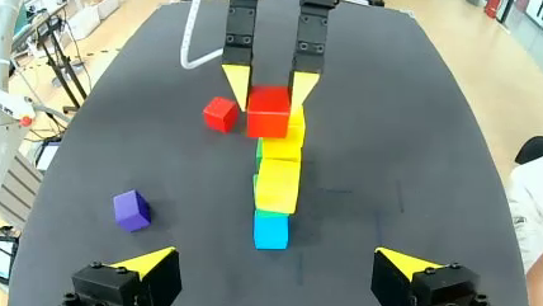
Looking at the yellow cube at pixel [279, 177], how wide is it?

Roughly 3.1 centimeters

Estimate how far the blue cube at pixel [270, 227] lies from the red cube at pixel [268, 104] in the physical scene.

Roughly 10.9 centimeters

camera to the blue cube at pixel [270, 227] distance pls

Roughly 23.4 centimeters

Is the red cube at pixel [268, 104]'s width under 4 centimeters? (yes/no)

Yes

